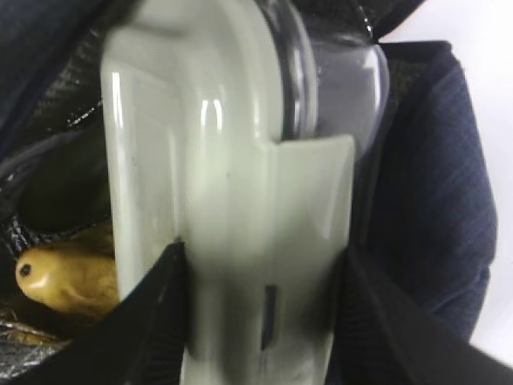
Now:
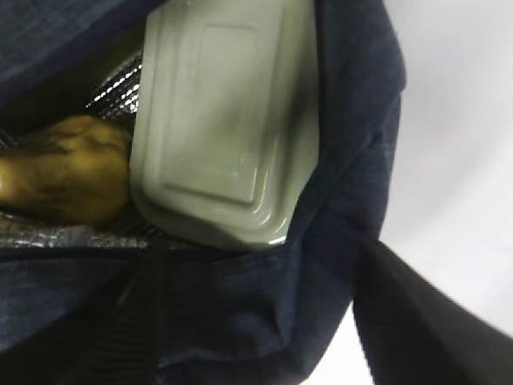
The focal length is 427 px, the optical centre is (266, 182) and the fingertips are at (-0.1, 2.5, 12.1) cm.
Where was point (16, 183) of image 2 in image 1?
[59, 284]
